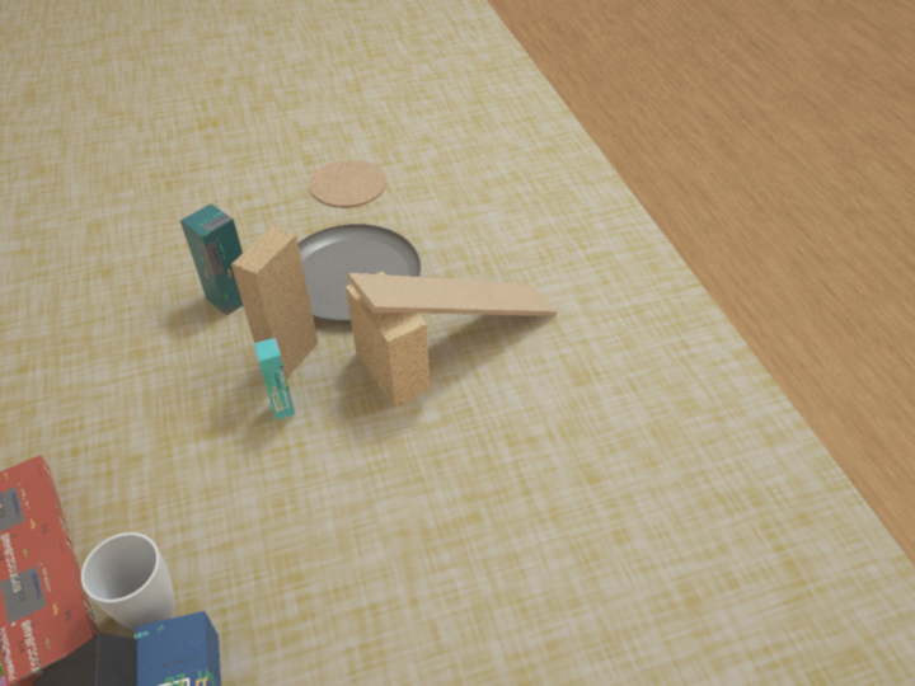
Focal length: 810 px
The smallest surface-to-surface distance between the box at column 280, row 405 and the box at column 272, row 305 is 0.020 meters.
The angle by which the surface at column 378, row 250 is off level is 0 degrees.
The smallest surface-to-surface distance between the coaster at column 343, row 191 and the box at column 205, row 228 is 0.150 meters.
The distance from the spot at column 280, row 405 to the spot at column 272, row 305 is 0.089 meters.
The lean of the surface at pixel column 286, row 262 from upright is 0 degrees.
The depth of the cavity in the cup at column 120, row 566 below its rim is 0.062 meters.
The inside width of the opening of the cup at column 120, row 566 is 0.047 meters.
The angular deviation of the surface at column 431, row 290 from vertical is 60 degrees.
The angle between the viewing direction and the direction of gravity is 43 degrees.
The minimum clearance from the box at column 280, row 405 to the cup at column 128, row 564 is 0.161 meters.
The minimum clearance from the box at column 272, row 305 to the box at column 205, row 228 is 0.071 meters.
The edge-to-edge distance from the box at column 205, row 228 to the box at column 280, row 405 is 0.125 meters.
